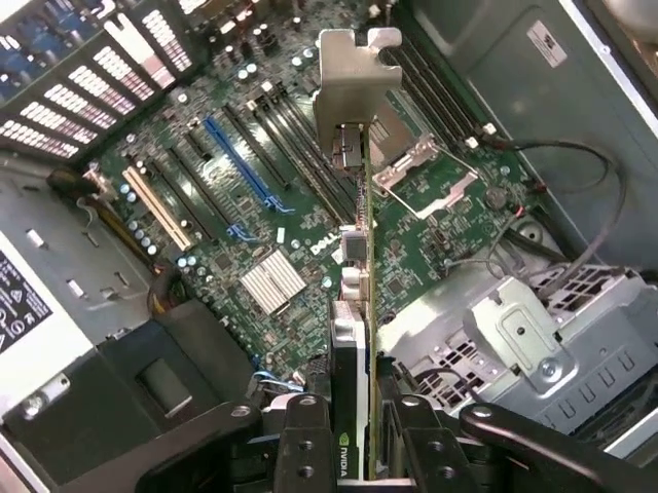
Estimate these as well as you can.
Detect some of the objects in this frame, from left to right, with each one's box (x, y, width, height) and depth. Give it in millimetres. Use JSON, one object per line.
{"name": "black cable", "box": [46, 167, 106, 103], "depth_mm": 296}
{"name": "green motherboard", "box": [99, 0, 436, 378], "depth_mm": 360}
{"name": "black cable", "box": [147, 264, 34, 51], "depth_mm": 298}
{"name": "black cable", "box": [414, 368, 71, 36], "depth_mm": 299}
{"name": "black cable", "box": [504, 229, 65, 34], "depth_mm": 391}
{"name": "black cable", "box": [533, 206, 49, 56], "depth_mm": 390}
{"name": "black cable", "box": [588, 374, 70, 69], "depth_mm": 256}
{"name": "black cable", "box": [639, 269, 19, 17], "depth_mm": 323}

